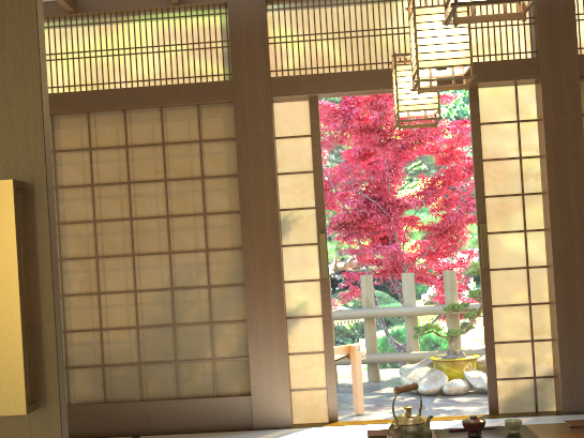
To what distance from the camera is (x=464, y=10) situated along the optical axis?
3761 mm

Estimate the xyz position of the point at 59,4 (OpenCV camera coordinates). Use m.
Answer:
(-1.59, -1.46, 6.50)

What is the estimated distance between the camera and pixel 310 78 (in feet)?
21.0

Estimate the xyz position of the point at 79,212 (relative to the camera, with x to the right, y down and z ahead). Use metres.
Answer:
(-1.47, -0.04, 6.54)

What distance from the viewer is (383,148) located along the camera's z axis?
30.1 feet

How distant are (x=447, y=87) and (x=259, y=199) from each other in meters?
2.70

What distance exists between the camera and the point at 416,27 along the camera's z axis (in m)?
3.76

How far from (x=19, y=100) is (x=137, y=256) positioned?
532 centimetres

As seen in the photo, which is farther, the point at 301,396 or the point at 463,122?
the point at 463,122

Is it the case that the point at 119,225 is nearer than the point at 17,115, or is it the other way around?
the point at 17,115

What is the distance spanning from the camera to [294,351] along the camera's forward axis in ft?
21.5

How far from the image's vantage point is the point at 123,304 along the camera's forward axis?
6.50 m

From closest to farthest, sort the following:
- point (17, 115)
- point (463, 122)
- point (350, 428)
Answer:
point (17, 115)
point (350, 428)
point (463, 122)

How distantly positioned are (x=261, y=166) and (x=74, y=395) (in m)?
2.04

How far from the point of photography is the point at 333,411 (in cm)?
651

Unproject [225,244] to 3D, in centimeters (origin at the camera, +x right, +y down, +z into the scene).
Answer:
(-45, 18, 649)

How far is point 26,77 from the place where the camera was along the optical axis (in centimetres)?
125

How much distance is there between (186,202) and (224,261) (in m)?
0.48

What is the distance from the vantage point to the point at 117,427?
21.1 feet

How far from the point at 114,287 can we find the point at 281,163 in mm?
1438

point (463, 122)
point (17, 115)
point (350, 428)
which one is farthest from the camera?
point (463, 122)

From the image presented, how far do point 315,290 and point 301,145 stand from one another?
1.01m
